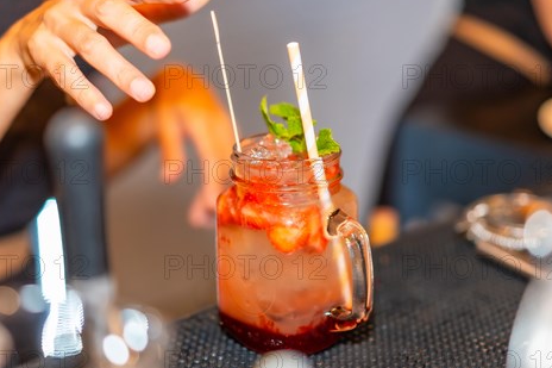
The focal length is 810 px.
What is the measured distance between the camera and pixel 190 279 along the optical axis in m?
2.46

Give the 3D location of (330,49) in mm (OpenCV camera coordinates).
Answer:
(197, -489, 2964)

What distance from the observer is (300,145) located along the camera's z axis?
0.71 meters

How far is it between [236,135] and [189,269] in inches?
72.4

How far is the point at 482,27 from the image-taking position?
1756mm

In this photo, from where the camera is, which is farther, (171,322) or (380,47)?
(380,47)

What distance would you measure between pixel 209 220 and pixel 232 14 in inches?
67.5

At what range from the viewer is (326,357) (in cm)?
71

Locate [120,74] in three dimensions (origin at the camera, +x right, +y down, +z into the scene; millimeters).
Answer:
(-133, -94, 700)

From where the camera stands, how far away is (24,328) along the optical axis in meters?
1.04

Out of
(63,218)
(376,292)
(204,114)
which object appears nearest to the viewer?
(376,292)

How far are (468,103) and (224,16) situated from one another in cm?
120

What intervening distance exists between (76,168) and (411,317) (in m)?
0.82

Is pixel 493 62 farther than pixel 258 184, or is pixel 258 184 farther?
pixel 493 62

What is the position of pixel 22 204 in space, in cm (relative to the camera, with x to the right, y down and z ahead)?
(-37, 3, 119)

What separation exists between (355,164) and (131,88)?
7.73 feet

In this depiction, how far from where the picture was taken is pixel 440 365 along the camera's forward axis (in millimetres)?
699

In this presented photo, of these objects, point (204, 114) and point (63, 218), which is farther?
point (63, 218)

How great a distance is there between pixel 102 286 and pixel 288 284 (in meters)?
0.76

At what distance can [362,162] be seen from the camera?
120 inches

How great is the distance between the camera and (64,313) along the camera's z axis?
903mm

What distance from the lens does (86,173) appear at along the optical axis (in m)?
1.41

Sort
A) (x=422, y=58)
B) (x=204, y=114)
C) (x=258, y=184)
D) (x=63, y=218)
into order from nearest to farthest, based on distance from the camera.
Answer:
(x=258, y=184), (x=204, y=114), (x=63, y=218), (x=422, y=58)
